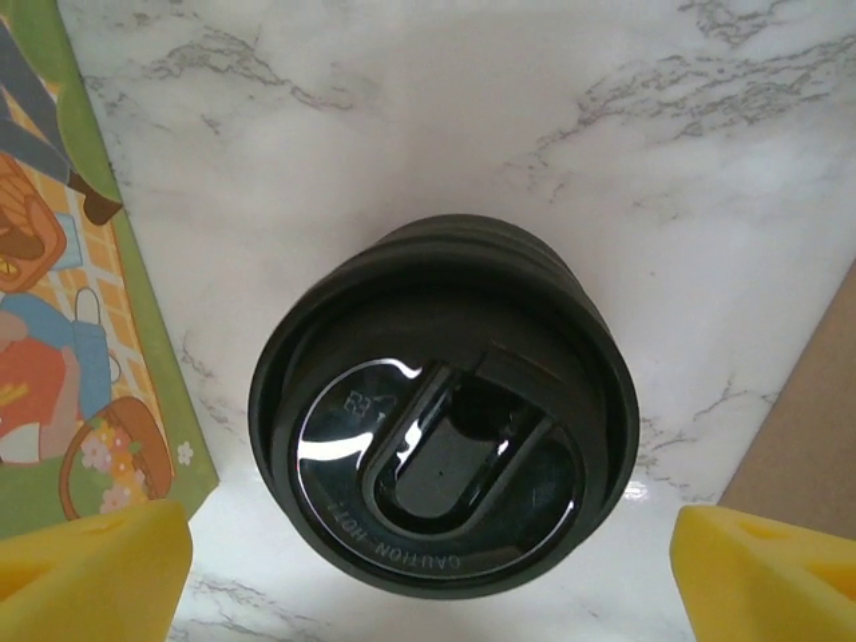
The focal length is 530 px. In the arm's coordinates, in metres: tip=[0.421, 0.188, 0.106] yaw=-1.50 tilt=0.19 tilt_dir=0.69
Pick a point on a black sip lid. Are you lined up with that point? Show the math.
Black sip lid: pixel (442, 428)
Where the gripper would land: (441, 475)
Gap right in the picture ≈ 0.000 m
Gap up in the picture ≈ 0.011 m
Picture right, in the arm's axes = (cos(yaw), sin(yaw)) = (cos(-1.50), sin(-1.50)) = (0.071, -0.997)
Picture up, in the arm's axes = (-sin(yaw), cos(yaw)) = (0.997, 0.071)
Move = gap right * picture right + gap up * picture up = 0.000 * (0.071, -0.997) + 0.011 * (0.997, 0.071) = (0.011, 0.001) m
Goal = tip + move = (0.421, 0.188) + (0.011, 0.001) = (0.432, 0.189) m
Length of the move = sqrt(0.011^2 + 0.001^2) = 0.011 m
Lined up (within 0.02 m)? 0.011 < 0.02, so yes
